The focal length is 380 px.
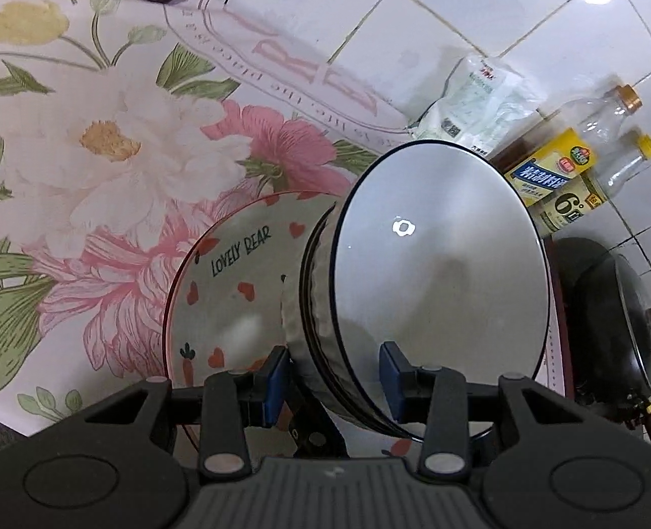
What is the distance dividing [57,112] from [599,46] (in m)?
0.564

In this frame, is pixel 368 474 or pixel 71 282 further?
pixel 71 282

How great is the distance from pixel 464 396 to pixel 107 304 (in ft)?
0.634

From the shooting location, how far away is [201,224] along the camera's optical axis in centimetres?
24.5

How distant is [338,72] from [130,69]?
254 millimetres

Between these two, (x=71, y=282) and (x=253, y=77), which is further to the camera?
(x=253, y=77)

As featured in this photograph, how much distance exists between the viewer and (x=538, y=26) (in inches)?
12.57

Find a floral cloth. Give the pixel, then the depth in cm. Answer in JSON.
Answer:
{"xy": [75, 157], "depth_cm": 21.1}

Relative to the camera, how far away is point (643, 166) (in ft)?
1.386

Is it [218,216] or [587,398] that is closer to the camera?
[218,216]

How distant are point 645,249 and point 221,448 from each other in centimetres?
84.2

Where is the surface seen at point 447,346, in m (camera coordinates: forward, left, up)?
(0.192, -0.066, -0.044)

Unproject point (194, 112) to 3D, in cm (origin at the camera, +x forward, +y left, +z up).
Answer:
(28.0, 10.8, 12.5)

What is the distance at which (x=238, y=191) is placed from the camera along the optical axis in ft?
0.892

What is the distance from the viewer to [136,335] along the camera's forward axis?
19.4cm

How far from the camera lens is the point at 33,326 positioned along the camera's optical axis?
16.1 cm

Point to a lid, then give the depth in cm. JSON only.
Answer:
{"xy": [630, 319], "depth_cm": 41.8}

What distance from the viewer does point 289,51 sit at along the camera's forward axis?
1.272ft

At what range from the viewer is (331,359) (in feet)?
0.449
